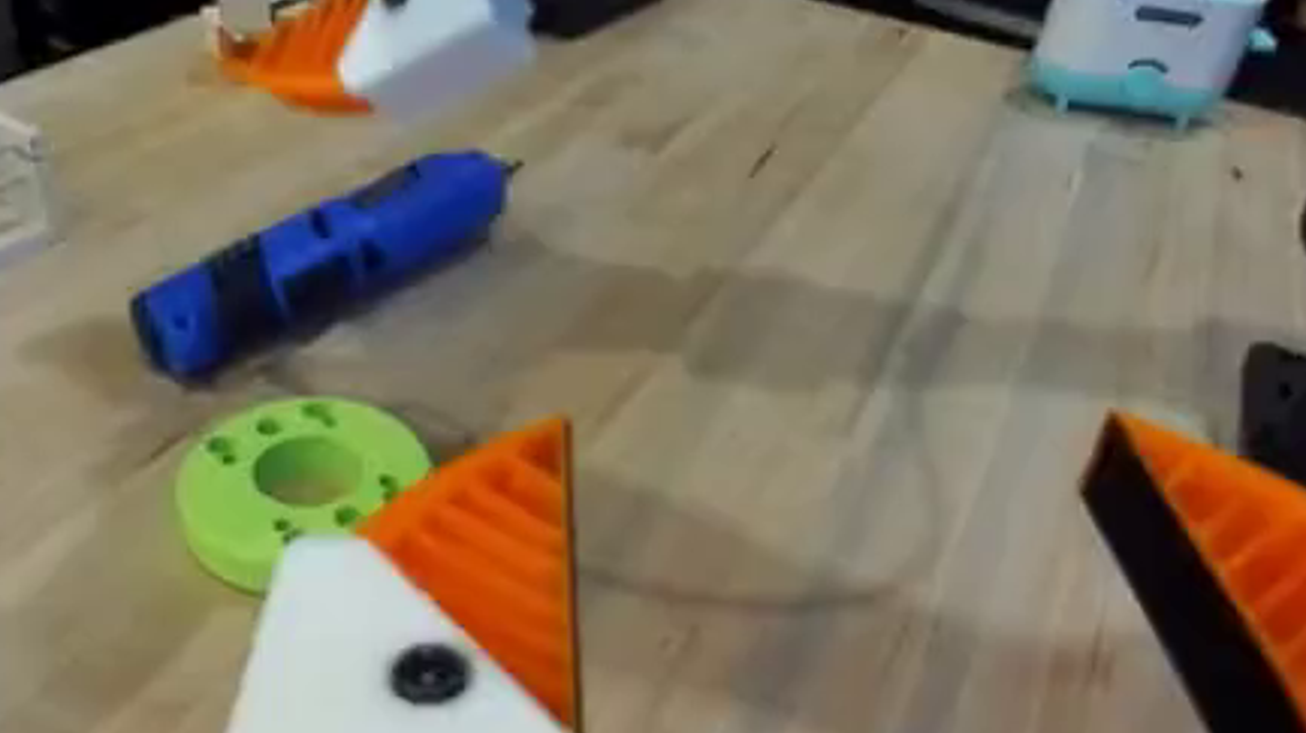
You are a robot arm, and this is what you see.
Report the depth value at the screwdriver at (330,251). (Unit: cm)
47.4 centimeters.

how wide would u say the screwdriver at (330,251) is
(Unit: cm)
5.2 centimeters.

